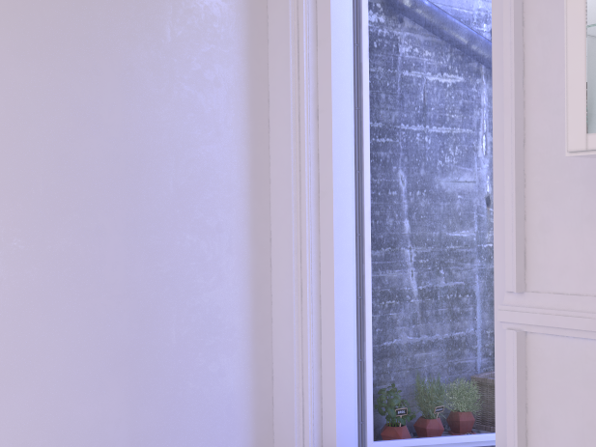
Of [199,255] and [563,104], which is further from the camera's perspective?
[199,255]

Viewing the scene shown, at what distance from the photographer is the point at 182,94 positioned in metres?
3.64

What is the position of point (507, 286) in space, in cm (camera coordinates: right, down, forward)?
(70, 21, 292)

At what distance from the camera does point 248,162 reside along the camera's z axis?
3.87 metres

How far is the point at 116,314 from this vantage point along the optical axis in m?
3.44

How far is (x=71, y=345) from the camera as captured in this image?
3309 millimetres

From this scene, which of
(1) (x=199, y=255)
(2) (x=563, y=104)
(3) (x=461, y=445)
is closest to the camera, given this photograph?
(2) (x=563, y=104)

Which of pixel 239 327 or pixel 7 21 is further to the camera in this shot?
pixel 239 327

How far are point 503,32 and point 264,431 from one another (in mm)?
2056

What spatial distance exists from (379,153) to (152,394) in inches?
56.8

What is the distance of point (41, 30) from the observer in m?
3.24

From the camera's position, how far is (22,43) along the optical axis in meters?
3.19

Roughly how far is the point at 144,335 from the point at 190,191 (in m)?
0.64

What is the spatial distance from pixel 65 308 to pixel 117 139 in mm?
711

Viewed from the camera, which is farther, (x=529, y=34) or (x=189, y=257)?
(x=189, y=257)

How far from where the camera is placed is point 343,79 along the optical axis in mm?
3727

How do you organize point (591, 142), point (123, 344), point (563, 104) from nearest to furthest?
point (591, 142)
point (563, 104)
point (123, 344)

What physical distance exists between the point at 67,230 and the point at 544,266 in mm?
1767

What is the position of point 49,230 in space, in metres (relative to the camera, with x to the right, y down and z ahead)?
(-0.96, 0.03, 3.26)

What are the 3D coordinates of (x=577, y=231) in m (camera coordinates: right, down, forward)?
(0.87, 0.02, 2.74)

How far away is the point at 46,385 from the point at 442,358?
1759 millimetres

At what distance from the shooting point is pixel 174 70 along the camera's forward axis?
11.9ft

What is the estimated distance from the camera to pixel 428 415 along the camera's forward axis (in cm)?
390
